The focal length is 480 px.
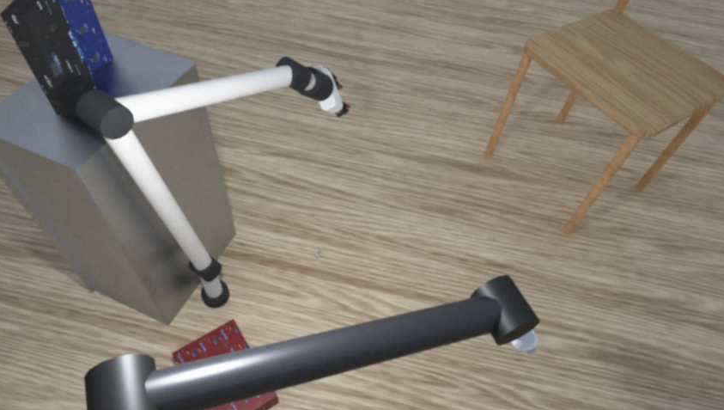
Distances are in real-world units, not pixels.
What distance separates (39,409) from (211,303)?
17.10 inches

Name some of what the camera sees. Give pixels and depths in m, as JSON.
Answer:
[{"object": "box", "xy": [50, 52], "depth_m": 0.753}]

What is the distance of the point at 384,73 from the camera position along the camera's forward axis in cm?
196.5

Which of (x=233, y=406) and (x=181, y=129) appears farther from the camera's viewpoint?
(x=233, y=406)

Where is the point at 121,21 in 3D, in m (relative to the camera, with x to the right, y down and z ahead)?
(-1.036, -0.788, 2.052)

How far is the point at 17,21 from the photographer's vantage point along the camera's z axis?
27.34 inches

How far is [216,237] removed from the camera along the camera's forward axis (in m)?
1.318

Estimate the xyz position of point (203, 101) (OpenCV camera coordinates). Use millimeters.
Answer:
(-277, -180, 833)

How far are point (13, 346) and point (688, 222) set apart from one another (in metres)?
2.016

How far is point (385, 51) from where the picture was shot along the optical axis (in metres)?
2.062

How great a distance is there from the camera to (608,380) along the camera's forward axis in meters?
1.237

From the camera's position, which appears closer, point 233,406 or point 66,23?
point 66,23

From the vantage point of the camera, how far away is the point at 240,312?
50.31 inches

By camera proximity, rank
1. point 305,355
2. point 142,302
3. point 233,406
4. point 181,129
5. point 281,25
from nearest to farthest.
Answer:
point 305,355 < point 181,129 < point 233,406 < point 142,302 < point 281,25

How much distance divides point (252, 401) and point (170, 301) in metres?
0.331

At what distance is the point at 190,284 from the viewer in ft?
4.169

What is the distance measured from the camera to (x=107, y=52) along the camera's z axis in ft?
3.037

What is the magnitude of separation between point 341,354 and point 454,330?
15.8 cm
